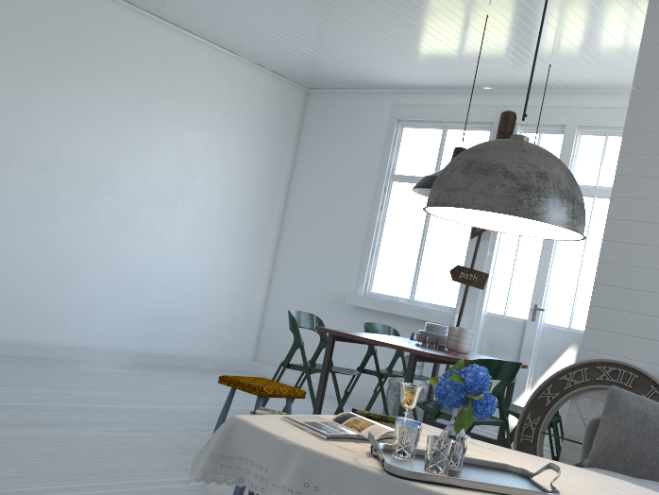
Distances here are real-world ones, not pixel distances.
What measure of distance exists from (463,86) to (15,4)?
4.54m

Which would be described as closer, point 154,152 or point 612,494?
point 612,494

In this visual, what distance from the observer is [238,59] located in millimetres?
9889

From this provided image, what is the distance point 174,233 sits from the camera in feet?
31.1

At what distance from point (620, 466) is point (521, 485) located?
2.08m

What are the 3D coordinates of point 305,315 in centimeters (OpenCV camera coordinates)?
(-21, 60, 725)

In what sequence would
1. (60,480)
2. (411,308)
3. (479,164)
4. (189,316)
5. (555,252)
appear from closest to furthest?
(479,164) < (60,480) < (555,252) < (411,308) < (189,316)

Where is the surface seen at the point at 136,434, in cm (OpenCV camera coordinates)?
(-132, 127, 571)

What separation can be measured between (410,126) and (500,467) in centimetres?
715

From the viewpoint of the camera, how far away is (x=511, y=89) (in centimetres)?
887

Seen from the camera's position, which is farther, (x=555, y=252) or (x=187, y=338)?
(x=187, y=338)

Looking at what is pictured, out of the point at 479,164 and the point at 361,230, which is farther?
the point at 361,230

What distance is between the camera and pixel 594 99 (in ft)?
27.2

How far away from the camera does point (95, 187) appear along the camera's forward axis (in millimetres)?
8651

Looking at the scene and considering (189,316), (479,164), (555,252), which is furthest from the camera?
(189,316)

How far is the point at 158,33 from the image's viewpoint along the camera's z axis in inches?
355

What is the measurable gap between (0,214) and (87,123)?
1275 mm

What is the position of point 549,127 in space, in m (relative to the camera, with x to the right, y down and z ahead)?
(2.25, -1.23, 8.55)

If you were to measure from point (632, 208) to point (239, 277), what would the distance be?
5.79m

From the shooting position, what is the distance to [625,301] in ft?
17.6

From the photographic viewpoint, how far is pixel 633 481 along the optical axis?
428 centimetres

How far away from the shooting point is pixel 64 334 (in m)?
8.57

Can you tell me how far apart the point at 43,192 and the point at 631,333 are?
222 inches
